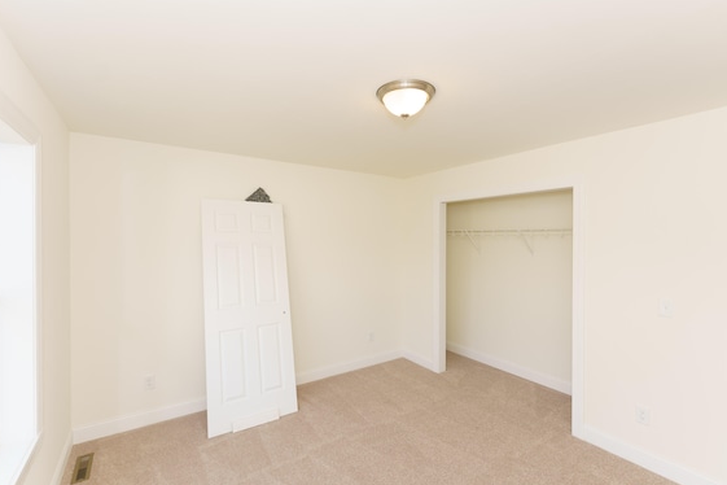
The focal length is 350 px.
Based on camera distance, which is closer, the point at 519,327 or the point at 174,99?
the point at 174,99

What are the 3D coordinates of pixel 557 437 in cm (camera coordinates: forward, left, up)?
(273, -153, -153)

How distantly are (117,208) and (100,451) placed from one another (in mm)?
1834

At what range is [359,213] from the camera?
14.0ft

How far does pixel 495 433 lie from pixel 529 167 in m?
2.25

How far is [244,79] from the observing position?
181 cm

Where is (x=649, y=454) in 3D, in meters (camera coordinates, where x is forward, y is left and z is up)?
(2.36, -1.97, -1.45)

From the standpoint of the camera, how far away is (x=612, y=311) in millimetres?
2569

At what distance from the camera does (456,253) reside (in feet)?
15.7

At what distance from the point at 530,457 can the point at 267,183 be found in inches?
127

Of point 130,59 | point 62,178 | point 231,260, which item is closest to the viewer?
point 130,59

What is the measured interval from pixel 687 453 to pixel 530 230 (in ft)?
7.33

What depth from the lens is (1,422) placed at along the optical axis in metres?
1.75

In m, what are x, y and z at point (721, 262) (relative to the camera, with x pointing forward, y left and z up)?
(2.07, -2.16, -0.12)

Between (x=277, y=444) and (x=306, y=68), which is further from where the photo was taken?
(x=277, y=444)

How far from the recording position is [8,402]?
1.77 m

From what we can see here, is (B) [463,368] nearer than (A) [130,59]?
No

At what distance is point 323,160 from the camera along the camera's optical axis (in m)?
3.60

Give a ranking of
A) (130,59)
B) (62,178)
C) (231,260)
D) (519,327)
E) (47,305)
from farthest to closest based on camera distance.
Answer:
1. (519,327)
2. (231,260)
3. (62,178)
4. (47,305)
5. (130,59)

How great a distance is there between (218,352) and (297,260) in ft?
3.91

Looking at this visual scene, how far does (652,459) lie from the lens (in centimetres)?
234

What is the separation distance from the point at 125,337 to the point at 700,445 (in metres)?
4.17

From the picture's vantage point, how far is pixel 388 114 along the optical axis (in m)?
2.30
